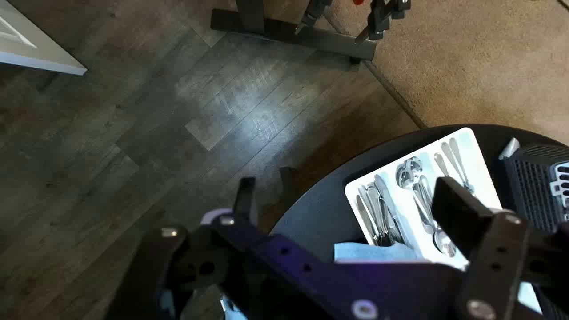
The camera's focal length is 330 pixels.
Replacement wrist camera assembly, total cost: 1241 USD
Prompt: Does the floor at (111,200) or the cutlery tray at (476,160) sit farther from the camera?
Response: The floor is further.

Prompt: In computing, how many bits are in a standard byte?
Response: Eight bits

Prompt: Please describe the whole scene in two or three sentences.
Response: A black gripper reaches in from the bottom of the view, over a dark table with a curved edge. On the table is a white tray holding metal cutlery, with something light blue beside it. Beyond the table, the floor is part dark wood-look planks and part beige carpet.

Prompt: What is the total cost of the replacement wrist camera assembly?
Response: The total cost is 1241 USD.

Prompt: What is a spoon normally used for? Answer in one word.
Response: Eating

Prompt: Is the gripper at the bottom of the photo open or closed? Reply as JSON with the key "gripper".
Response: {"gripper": "open"}

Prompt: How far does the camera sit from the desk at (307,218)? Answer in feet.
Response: I'd say 2.1 feet.

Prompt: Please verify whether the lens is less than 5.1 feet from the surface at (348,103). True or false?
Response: true

